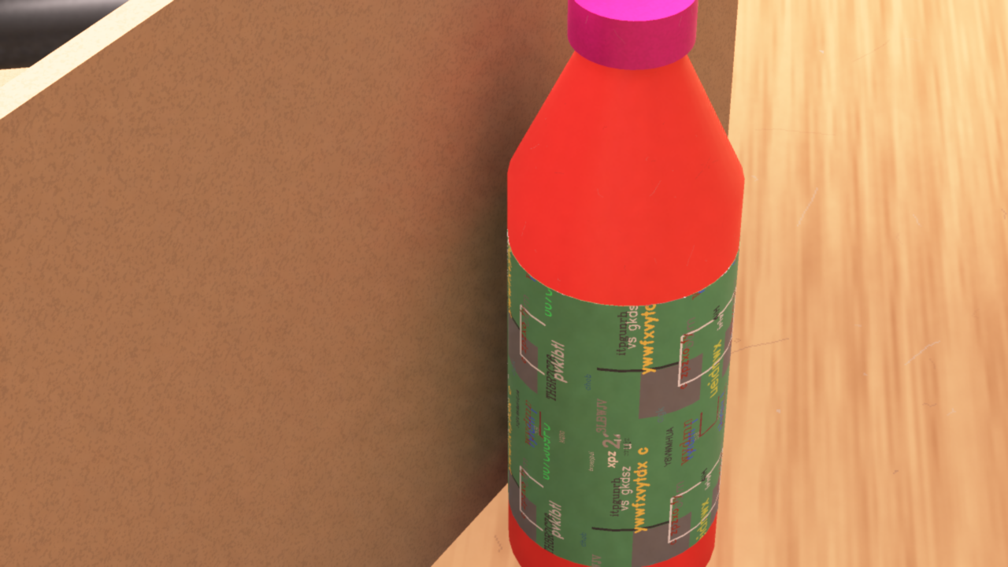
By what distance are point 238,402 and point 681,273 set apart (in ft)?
0.366

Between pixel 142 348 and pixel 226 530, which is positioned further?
pixel 226 530

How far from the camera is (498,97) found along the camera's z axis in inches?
21.00

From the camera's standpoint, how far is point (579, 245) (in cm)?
50.9

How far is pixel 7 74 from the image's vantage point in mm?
783

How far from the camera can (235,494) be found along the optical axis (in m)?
0.490

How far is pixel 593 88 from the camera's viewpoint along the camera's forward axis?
0.500 metres

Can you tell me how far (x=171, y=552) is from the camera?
1.557 ft

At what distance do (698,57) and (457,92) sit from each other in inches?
5.45

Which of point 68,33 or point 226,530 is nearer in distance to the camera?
point 226,530

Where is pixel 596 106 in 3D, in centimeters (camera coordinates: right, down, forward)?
(2.1, -4.1, 50.0)

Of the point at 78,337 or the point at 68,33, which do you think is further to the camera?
the point at 68,33

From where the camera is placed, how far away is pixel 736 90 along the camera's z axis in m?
0.779

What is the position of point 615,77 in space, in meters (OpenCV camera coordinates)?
(0.026, -0.047, 0.496)

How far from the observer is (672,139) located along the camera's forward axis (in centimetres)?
50.2

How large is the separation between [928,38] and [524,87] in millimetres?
307

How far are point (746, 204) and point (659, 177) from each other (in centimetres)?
22.7
